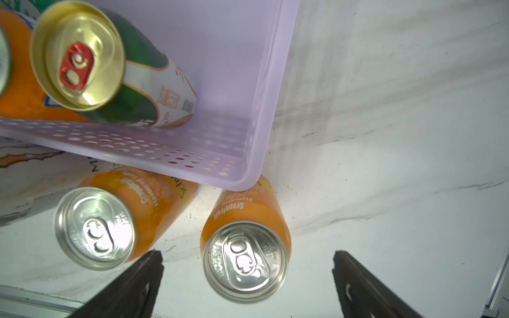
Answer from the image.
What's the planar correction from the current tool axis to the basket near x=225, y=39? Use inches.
left: 1.0, up: 4.3

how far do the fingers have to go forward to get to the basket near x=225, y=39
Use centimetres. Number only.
16.8

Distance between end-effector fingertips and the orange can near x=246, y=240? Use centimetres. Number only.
1.5

